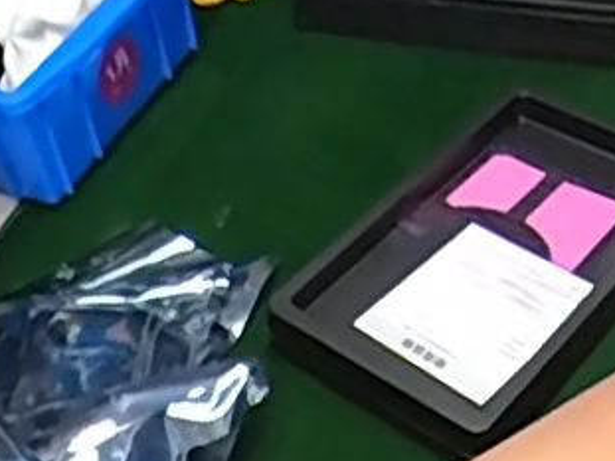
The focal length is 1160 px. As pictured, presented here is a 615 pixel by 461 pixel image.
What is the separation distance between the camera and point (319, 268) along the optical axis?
1.387ft

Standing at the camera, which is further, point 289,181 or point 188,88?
point 188,88

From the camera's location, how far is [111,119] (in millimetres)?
502

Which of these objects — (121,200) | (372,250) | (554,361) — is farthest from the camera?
(121,200)

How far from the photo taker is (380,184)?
1.668ft

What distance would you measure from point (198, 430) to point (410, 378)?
0.073m

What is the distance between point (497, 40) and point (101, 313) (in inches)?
8.87

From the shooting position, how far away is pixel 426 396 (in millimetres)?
378

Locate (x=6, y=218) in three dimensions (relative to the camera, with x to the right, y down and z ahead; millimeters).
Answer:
(-126, -5, 485)

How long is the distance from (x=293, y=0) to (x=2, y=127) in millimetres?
183

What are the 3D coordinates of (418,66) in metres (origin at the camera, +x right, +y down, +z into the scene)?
(0.052, -0.078, 0.546)

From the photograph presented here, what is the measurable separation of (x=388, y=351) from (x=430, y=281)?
0.036m

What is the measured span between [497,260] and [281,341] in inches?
3.43

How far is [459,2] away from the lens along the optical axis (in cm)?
52.3

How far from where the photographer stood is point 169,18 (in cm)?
52.9

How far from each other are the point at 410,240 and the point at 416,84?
0.436 feet

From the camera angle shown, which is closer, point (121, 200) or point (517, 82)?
point (121, 200)

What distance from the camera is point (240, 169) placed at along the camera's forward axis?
502 mm

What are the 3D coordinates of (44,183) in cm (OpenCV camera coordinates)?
(-10.9, -2.0, 48.1)

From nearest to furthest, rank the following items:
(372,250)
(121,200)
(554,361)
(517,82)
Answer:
(554,361) < (372,250) < (121,200) < (517,82)

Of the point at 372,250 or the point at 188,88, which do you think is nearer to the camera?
the point at 372,250

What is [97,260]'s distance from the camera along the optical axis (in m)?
0.455

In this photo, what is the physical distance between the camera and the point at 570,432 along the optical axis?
12.27 inches
